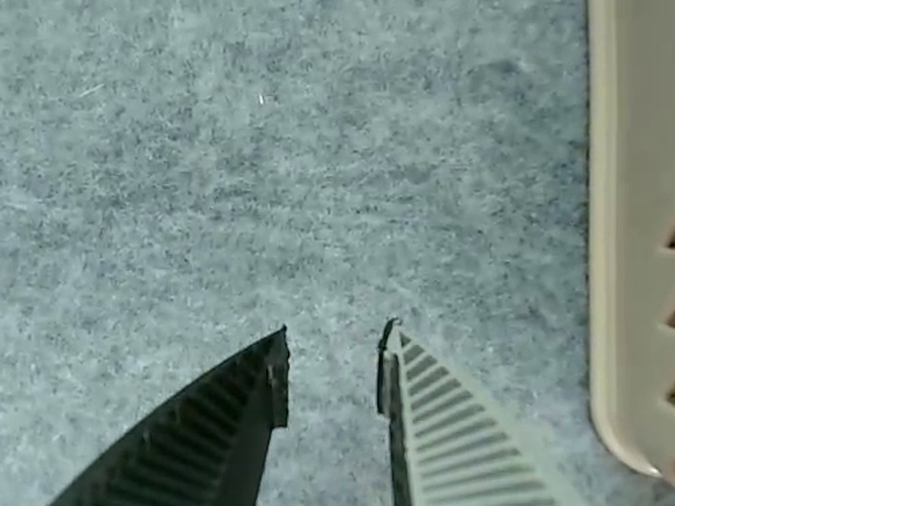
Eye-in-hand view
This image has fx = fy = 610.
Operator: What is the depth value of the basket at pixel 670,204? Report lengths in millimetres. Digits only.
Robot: 130
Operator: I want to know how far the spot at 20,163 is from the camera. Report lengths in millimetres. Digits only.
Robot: 155
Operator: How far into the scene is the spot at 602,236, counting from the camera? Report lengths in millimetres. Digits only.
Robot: 154
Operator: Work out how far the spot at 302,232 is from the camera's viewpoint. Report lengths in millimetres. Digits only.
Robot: 157
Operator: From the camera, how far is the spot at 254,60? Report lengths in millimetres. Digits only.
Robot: 157
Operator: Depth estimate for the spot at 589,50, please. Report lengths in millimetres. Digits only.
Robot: 159
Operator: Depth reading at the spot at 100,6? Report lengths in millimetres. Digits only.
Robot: 156
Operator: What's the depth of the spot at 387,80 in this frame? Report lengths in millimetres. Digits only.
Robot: 158
